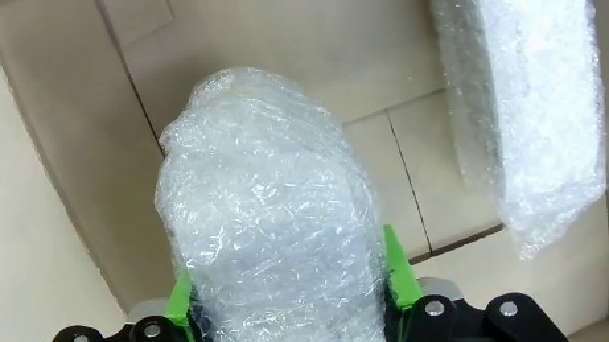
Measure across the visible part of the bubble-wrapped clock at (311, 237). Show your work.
True size: about 5.5 cm
Opposite edges: (192, 277), (380, 215)
Size in pixels = sqrt((380 - 192)^2 + (277 - 215)^2) = 198 px
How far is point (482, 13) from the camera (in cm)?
16.2
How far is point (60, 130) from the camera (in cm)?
17.5
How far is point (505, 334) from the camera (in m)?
0.089
